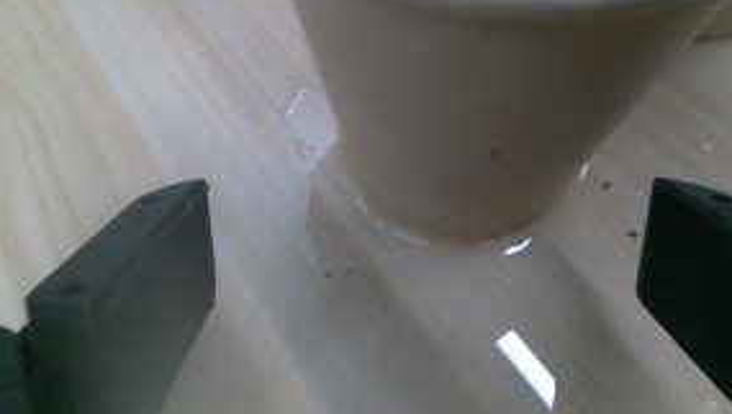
(1) The point at (396, 106): more than 140 mm from the lens or not?
Solution: No
(2) Say how far the point at (407, 101) is from the point at (705, 132). Measure in mm.
Solution: 100
(3) Which has the larger depth value, the point at (407, 101) or the point at (592, 183)?
Solution: point at (592, 183)
(4) What's the camera depth reading for the point at (383, 261) (mm)?
Solution: 125
(5) Estimate the distance that separates the point at (383, 261) and the point at (592, 183). Measure in mm.
Solution: 52
